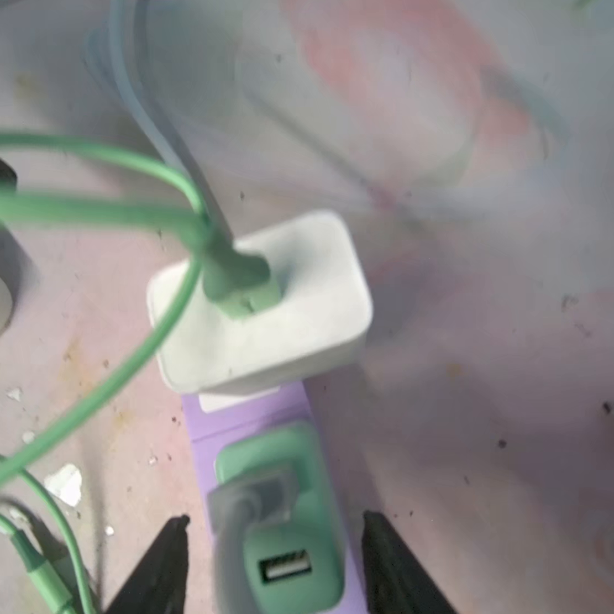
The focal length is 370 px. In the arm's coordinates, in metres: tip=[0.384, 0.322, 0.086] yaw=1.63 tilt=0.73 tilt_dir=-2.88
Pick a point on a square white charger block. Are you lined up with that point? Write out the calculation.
Square white charger block: pixel (221, 355)
Spot straight below the gripper: (295, 485)
Gap right in the image ≈ -0.009 m
Gap up in the image ≈ 0.040 m
Image right, in the arm's axes = (cos(yaw), sin(yaw)) = (cos(1.63), sin(1.63)) = (-0.059, 0.998)
Image up, in the arm's axes = (-sin(yaw), cos(yaw)) = (-0.998, -0.059)
Move = gap right × image right + gap up × image up = -0.009 × (-0.059, 0.998) + 0.040 × (-0.998, -0.059) = (-0.039, -0.011) m
New position = tip + move = (0.384, 0.322) + (-0.039, -0.011) = (0.345, 0.311) m
Distance to move = √((-0.039)² + (-0.011)²) = 0.041 m
Lined up (within 0.02 m)? 0.041 ≥ 0.02, so no
